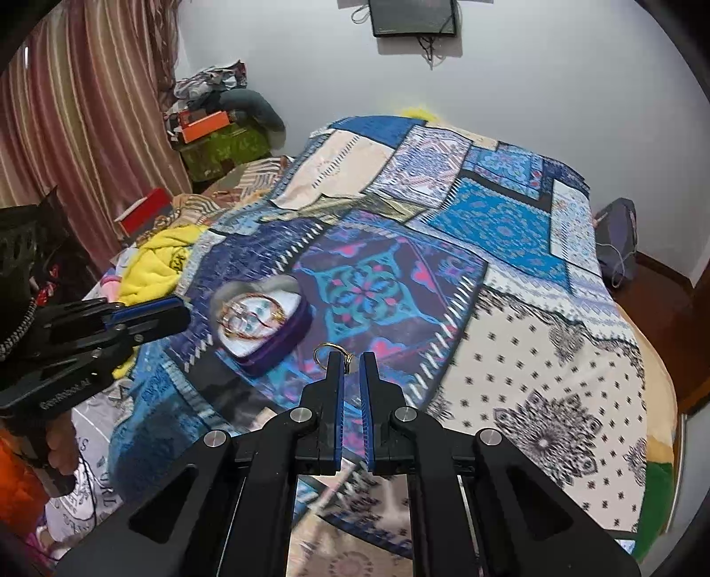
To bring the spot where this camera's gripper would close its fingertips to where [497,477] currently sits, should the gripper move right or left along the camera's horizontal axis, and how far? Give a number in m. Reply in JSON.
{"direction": "right", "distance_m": 0.036}

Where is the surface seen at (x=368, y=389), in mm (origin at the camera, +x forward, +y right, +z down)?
(92, 8, 33)

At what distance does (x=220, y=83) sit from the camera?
114.9cm

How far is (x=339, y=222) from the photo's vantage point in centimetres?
35.9

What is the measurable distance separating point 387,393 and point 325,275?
0.215 meters

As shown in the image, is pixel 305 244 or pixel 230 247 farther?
pixel 230 247

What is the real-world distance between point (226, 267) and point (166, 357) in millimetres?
141

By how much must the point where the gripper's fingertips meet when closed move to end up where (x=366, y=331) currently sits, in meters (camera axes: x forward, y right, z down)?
(0.119, 0.018, -0.002)

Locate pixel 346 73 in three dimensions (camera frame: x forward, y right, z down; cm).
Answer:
(110.4, 0.2, -116.6)

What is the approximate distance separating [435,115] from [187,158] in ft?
4.930

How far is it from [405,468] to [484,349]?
7.42 inches

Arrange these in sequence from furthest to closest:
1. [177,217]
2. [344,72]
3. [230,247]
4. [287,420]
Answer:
[344,72]
[177,217]
[230,247]
[287,420]

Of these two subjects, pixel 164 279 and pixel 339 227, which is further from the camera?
pixel 164 279

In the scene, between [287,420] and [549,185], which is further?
[549,185]

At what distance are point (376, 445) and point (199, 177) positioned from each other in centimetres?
191.8

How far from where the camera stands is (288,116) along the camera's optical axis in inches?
56.51

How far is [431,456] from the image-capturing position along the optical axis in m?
0.058

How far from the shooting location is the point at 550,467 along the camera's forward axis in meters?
0.124

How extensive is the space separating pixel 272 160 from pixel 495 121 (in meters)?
1.053

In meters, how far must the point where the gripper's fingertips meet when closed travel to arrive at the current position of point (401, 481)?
0.114

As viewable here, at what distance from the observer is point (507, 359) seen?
0.209 meters

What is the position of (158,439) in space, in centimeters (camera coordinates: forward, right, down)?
(18.4, -17.4, 13.5)

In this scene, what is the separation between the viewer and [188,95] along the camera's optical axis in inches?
45.61

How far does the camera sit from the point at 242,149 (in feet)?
4.677

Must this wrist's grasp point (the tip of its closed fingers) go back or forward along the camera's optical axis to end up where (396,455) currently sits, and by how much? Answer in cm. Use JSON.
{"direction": "back", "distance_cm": 6.5}

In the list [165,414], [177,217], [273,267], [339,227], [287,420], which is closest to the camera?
[287,420]

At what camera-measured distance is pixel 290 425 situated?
0.071m
